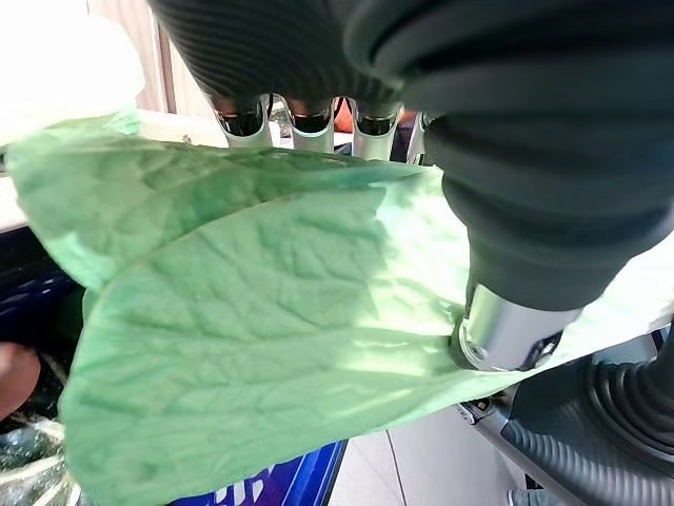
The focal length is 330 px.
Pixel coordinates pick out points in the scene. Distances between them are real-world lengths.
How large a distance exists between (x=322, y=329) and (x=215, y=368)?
0.031 m

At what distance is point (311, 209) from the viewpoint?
0.328 ft

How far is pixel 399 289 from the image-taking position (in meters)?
0.102

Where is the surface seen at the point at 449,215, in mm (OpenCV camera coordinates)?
(36, -20, 113)

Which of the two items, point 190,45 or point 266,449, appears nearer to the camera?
point 190,45

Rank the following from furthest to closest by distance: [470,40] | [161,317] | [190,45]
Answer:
[161,317], [190,45], [470,40]

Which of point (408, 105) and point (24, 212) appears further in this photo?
point (24, 212)

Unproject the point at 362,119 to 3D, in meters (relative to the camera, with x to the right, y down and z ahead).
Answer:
(0.007, -0.056, 0.121)

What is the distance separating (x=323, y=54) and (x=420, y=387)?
9.1 cm

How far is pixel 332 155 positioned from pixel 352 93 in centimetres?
4.3

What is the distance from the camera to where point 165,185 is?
0.102m

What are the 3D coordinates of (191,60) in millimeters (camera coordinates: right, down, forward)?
(-34, -47, 73)

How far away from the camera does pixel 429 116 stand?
0.204 feet

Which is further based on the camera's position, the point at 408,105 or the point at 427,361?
the point at 427,361

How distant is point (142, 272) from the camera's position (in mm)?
87

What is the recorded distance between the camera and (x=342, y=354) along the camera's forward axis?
0.095 m

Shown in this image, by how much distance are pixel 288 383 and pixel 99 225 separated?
0.234ft

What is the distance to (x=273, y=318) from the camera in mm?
93

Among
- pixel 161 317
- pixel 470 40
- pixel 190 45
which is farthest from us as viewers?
pixel 161 317

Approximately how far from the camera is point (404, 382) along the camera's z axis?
0.330 feet

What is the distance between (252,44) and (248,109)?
37 mm

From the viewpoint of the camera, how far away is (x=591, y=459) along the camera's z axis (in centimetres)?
15.5

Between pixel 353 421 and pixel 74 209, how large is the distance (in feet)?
0.341
